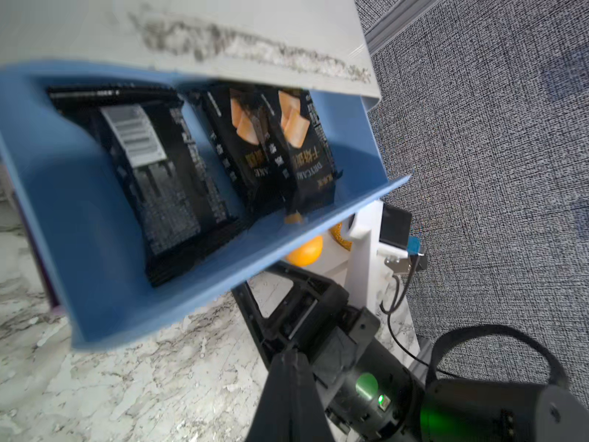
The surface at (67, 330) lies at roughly 7.6in from the camera.
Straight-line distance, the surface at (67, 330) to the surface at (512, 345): 29.3in.
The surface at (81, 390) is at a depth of 7.6in.
